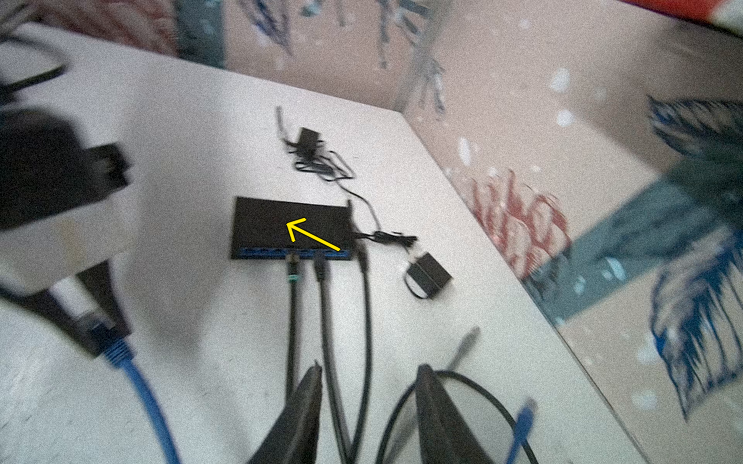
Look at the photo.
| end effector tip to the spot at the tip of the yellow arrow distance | 237 mm. |
